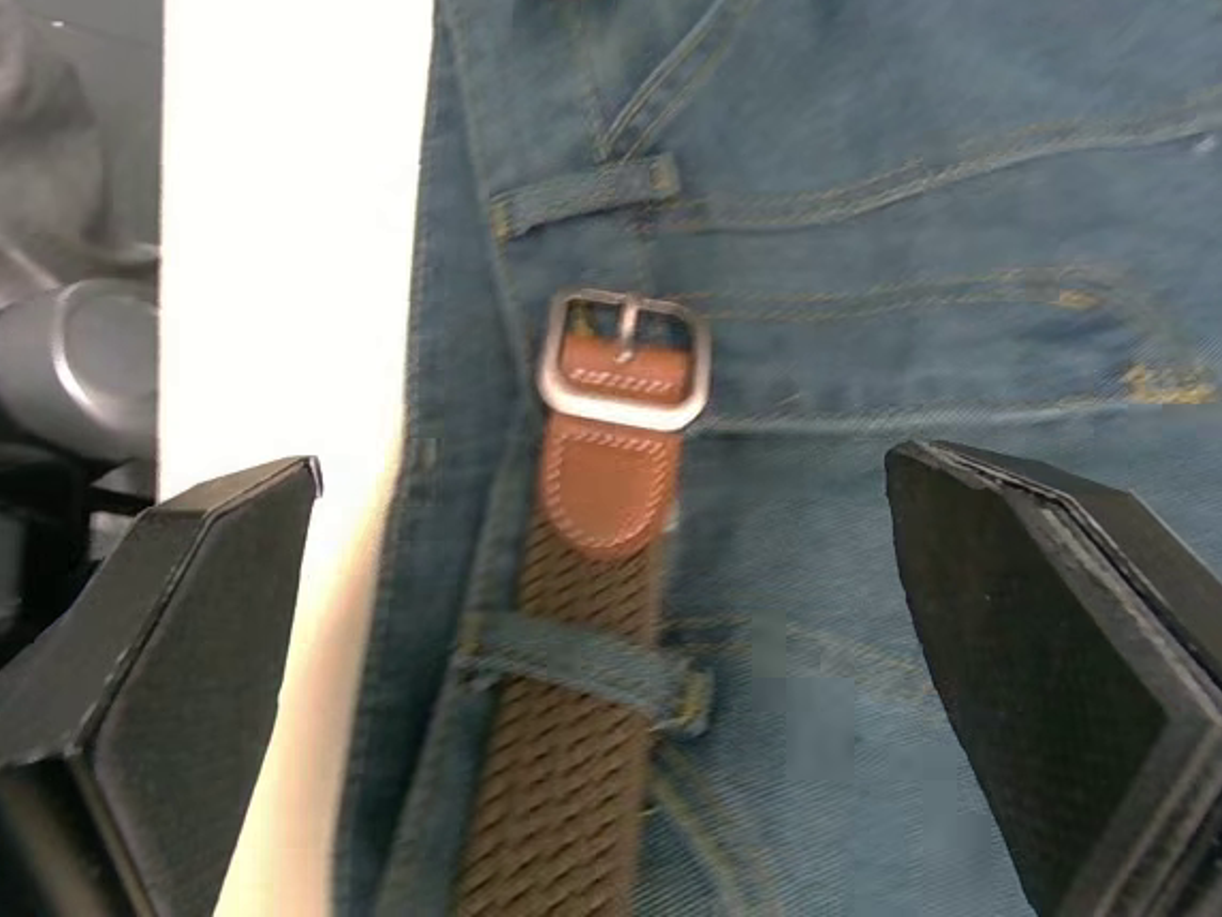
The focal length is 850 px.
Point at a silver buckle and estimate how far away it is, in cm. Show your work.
Position in the image: (565, 398)
Edge pixels: (544, 345), (709, 374)
Size in pixels = √((709 − 544)² + (374 − 345)²) = 168 px
Actual size ≈ 3.8 cm
Distance from the camera = focal length × actual size ÷ size in pixels = 850 × 3.8 ÷ 168 = 19.2 cm
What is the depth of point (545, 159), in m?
0.239
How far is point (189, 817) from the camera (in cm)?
6.8
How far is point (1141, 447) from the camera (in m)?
0.203
